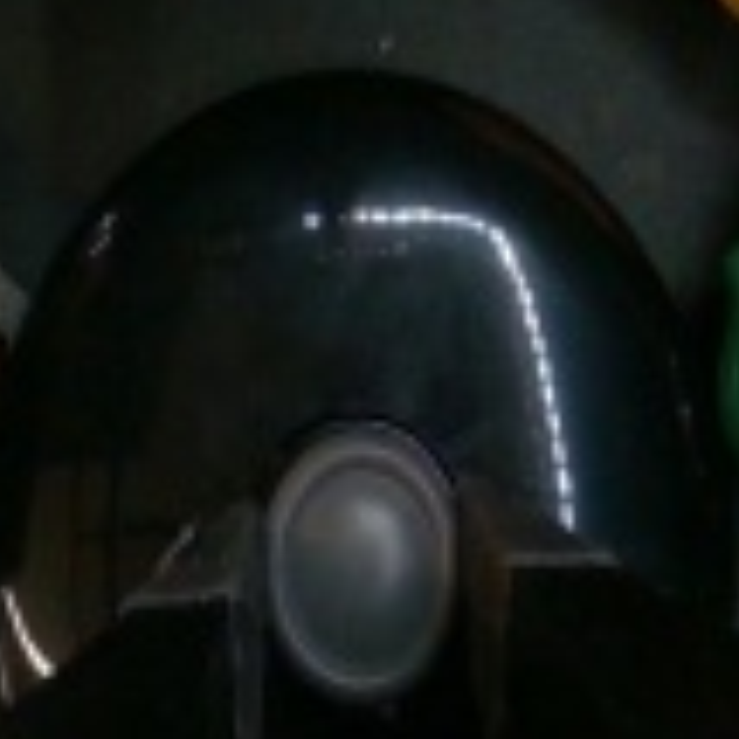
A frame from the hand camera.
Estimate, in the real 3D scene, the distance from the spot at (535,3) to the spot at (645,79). Straight line: 2.1 cm.
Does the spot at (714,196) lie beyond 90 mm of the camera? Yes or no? yes
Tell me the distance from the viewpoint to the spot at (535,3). It's roughly 19.0 cm from the lens.
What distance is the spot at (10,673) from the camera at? Somewhere near 14.2 cm.
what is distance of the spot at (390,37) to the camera Roughly 18.7 cm.
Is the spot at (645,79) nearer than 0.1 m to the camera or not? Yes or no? no
